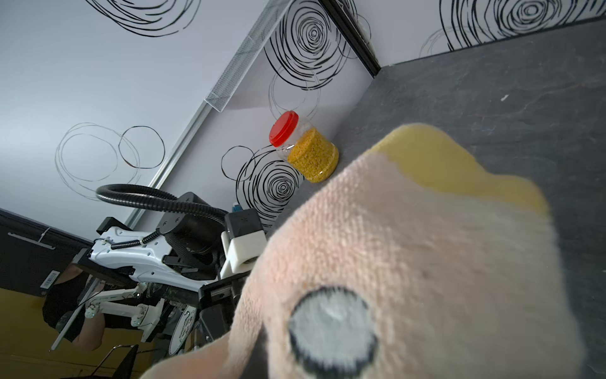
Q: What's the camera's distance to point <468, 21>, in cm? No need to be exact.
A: 49 centimeters.
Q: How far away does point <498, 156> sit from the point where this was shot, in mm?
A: 338 millimeters.
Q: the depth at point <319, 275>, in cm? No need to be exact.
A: 6 centimeters.
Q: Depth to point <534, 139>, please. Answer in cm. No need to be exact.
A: 31 centimeters.
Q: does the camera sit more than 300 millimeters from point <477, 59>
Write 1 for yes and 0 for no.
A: 1
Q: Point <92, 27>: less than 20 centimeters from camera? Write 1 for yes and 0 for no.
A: 0
